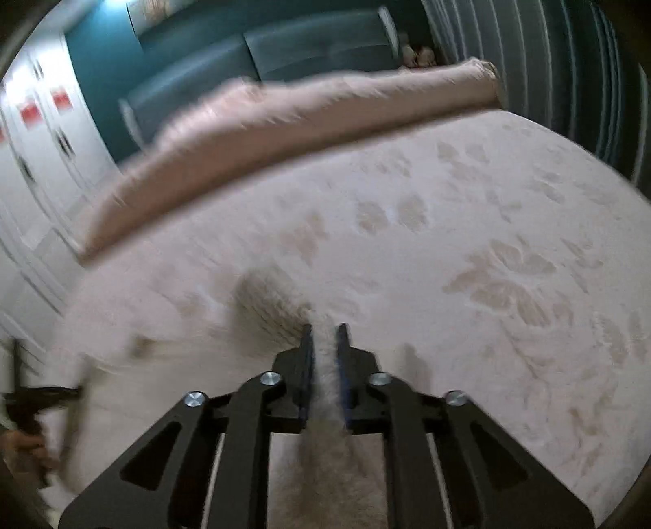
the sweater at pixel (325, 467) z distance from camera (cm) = 15.4
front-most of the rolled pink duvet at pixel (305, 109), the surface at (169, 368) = surface at (169, 368)
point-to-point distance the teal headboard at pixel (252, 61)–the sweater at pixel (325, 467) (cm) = 174.5
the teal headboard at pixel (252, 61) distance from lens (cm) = 108.0
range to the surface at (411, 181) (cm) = 37.3
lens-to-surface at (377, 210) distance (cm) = 34.7
